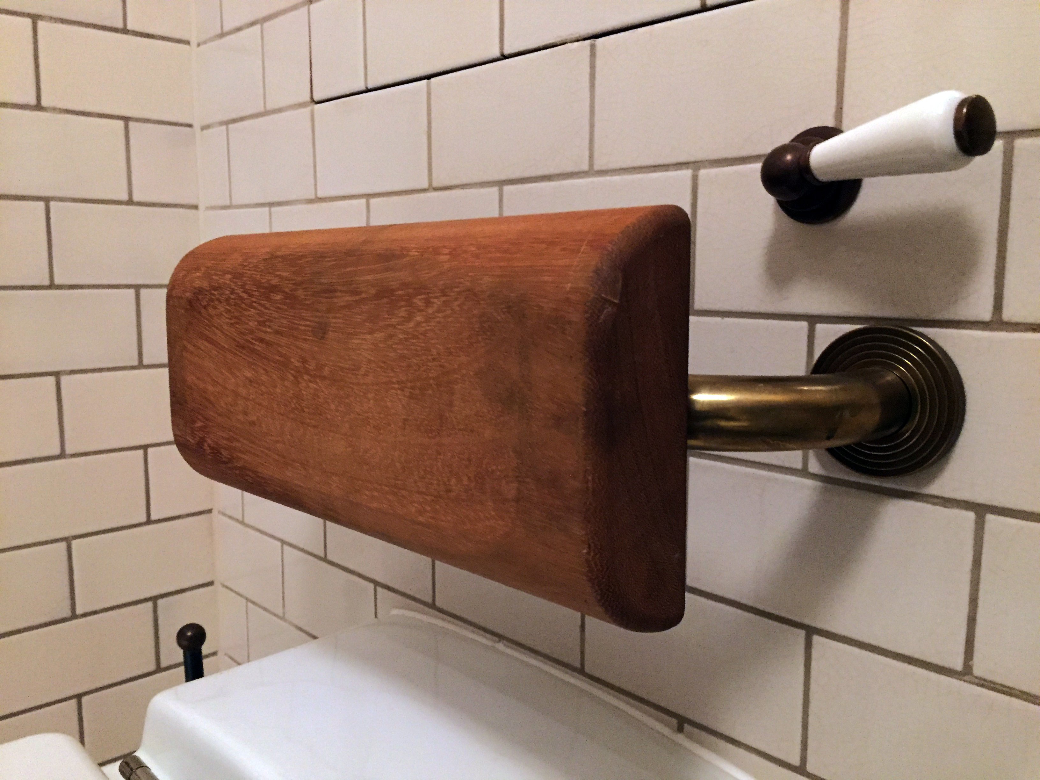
Estimate depth: the wall-mounted flush lever. (in metres) Number only. 0.416
Depth reading at the white subway tile seen at (852, 249), in metres? Number only. 0.489
Who is nearer to the camera, the curved brass tube or the spot at pixel (331, 408)? curved brass tube
Tell me how far into the scene the ribbed metal flange sits, measured from the camera. (in metres) Number only. 0.464
The curved brass tube seen at (795, 410) to the ribbed metal flange seen at (924, 395), how far, in metres? Number only. 0.087
Give the 3D distance separating the spot at pixel (914, 670) and the wall-mounted flush lever seen at (876, 152). (in metres) Number only. 0.227
What is the distance between the camera and the spot at pixel (946, 416), in metres? Number only. 0.461
Quick one: depth of the spot at pixel (971, 298), in metres? Number only. 0.455
